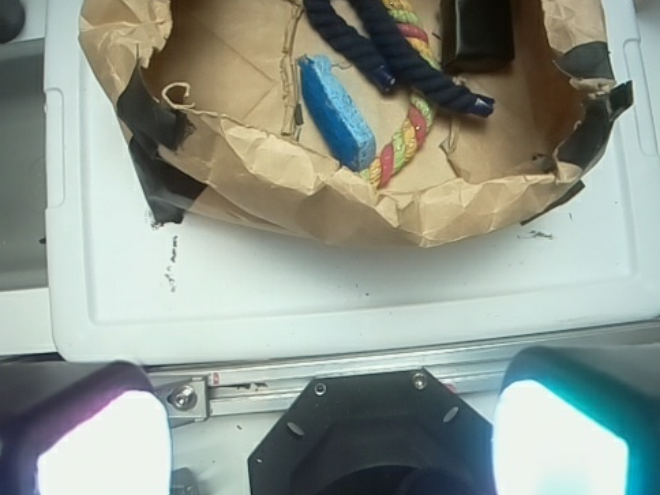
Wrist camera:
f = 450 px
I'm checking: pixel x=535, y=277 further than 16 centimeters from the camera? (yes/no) yes
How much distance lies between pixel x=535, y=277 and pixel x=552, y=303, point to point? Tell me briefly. Looks like 2.0 centimeters.
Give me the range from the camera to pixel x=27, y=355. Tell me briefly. Pixel x=27, y=355 sits about 29.3 centimeters away.
